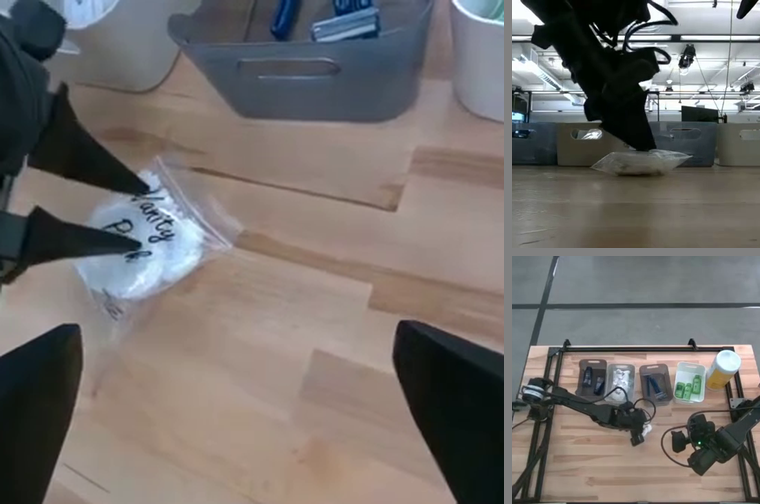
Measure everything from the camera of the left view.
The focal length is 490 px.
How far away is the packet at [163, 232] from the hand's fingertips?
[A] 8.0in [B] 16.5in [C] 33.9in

A

